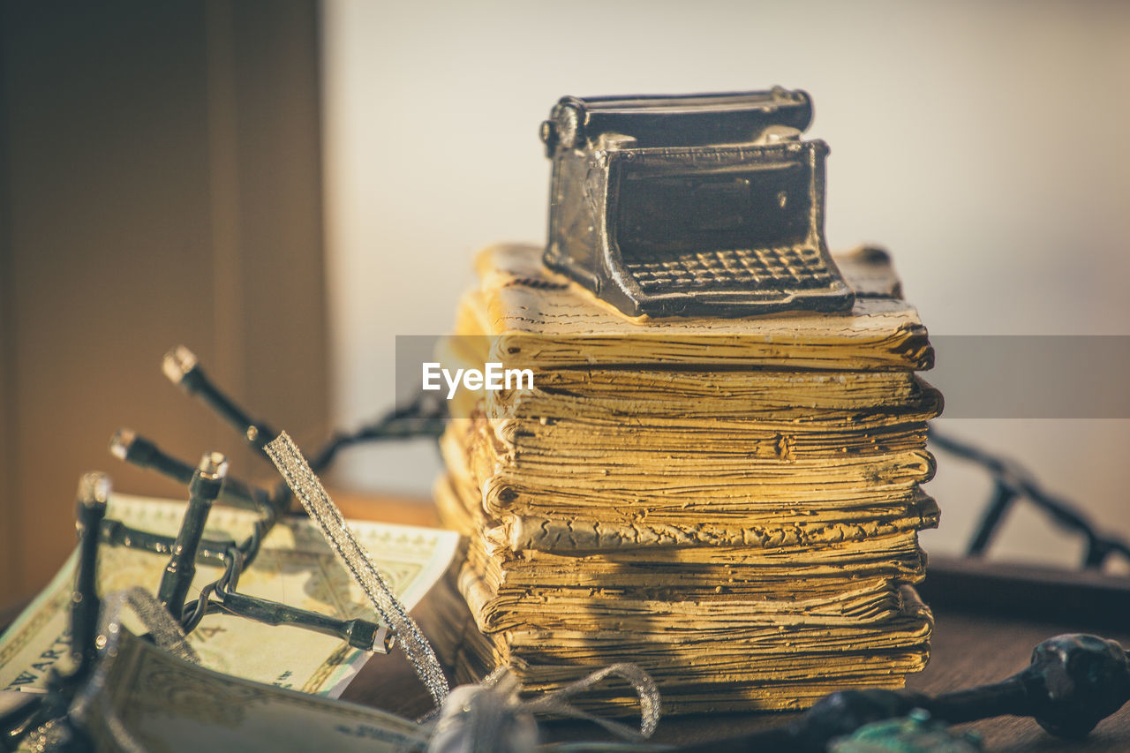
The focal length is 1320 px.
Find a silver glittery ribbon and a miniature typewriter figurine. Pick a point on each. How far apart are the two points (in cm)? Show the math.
Silver glittery ribbon: at (357, 563), depth ≈ 24.0 cm
Miniature typewriter figurine: at (690, 204), depth ≈ 25.1 cm
Difference in the image plane ≈ 9.1 cm
Depth difference = 25.1 - 24.0 = 1.1 cm
Straight-line distance = sqrt(difference in the image plane^2 + depth difference^2) = sqrt(9.1^2 + 1.1^2) = 9.2 cm
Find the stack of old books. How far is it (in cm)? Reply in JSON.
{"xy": [690, 491], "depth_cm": 23.3}
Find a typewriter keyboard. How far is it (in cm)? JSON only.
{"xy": [733, 269], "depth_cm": 24.7}
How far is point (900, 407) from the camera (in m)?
0.235
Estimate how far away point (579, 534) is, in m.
0.229
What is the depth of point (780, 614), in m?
0.240
